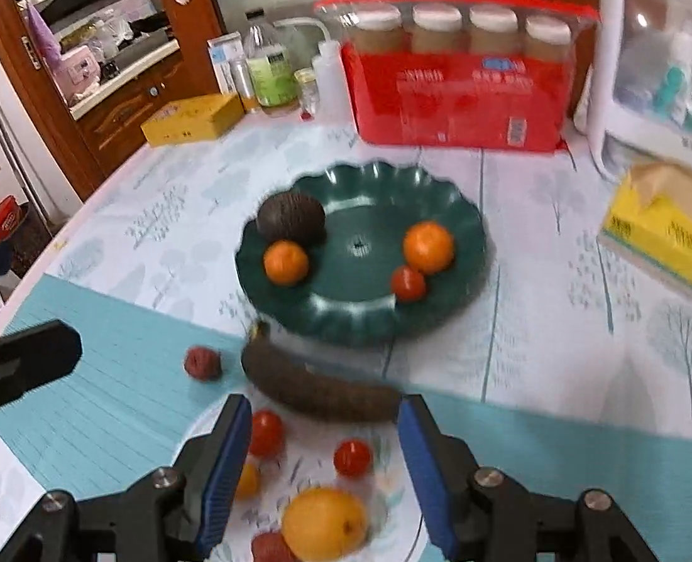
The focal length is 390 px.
The estimated depth of the point at [470, 161] from the camera is 0.46 m.
Of the two, the point at [144, 393] and the point at [113, 145], the farther is the point at [113, 145].
The point at [547, 358] lies at roughly 0.28 m from the camera.
Relative to the camera, the point at [20, 176] sits at a depth of 1.06 m.
